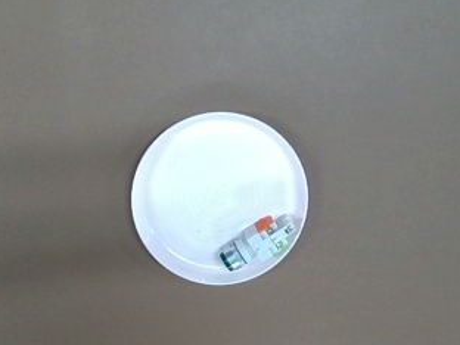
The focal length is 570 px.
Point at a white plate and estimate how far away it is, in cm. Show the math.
Position in the image: (220, 170)
Opposite edges: (131, 198), (307, 198)
Size in the image = 307 - 131 = 176 px
Physical size ≈ 18.5 cm
Distance from the camera = focal length * physical size / size in the image = 570 * 18.5 / 176 = 59.9 cm
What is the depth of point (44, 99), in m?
0.593
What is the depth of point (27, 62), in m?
0.583
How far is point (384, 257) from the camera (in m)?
0.631
